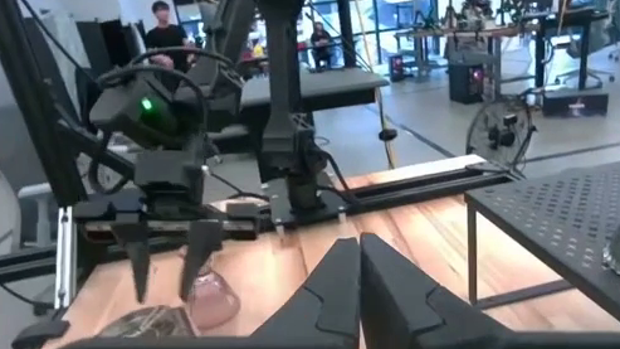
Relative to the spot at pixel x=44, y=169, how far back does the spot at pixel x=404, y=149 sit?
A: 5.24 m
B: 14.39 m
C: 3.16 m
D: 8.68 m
C
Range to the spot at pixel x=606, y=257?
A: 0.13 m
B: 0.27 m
B
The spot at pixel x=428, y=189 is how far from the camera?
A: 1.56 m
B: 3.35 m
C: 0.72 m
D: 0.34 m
C
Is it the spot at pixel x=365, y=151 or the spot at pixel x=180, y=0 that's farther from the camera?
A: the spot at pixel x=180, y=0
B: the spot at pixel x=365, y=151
A
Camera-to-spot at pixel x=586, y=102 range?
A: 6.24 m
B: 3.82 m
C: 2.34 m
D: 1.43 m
B
